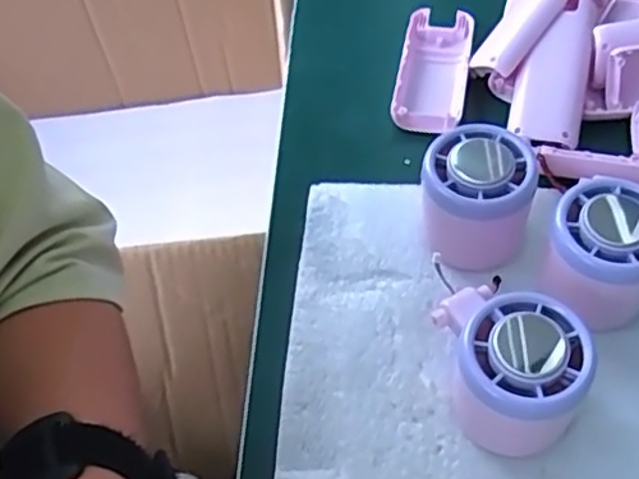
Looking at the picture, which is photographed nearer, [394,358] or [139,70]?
[394,358]

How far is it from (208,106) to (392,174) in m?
0.593

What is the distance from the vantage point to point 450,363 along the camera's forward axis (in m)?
0.349

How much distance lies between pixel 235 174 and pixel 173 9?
0.217m

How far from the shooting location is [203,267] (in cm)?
53.3

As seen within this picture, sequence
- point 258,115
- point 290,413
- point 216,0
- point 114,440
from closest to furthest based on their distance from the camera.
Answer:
point 114,440 < point 290,413 < point 216,0 < point 258,115

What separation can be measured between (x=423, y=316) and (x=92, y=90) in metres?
0.717

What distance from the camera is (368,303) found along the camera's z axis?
1.231ft

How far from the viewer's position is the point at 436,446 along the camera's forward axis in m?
0.325

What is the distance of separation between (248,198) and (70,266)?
0.656 metres

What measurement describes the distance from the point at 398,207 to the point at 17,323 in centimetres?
20.1

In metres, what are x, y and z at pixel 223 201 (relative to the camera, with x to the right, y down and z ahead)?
(-0.126, -0.050, 0.993)

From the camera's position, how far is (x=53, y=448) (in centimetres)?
26.2

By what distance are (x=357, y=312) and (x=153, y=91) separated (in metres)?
0.675

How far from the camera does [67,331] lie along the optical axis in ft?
1.065

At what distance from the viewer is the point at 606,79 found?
1.450 feet

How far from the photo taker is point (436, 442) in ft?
1.070

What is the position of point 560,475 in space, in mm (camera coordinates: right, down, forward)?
(107, 104, 312)

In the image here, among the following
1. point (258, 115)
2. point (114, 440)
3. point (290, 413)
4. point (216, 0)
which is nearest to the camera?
point (114, 440)

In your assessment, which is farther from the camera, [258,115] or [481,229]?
[258,115]

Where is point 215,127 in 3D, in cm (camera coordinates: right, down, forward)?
(-13.4, -14.6, 98.4)

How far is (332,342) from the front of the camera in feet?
1.178
